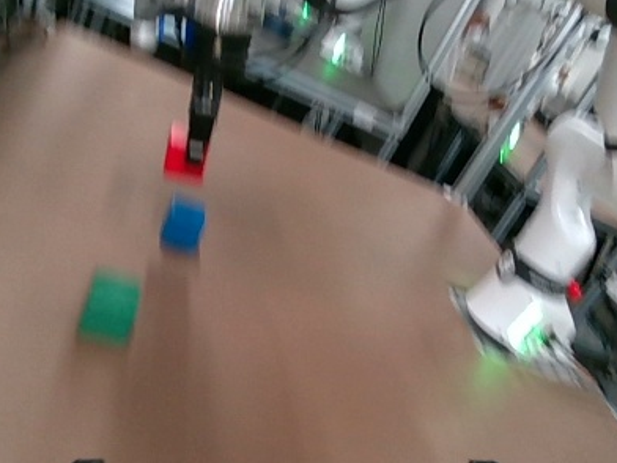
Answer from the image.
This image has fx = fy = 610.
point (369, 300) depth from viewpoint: 98.1 centimeters
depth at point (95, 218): 82.4 centimeters
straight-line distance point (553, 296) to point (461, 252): 35.8 centimeters
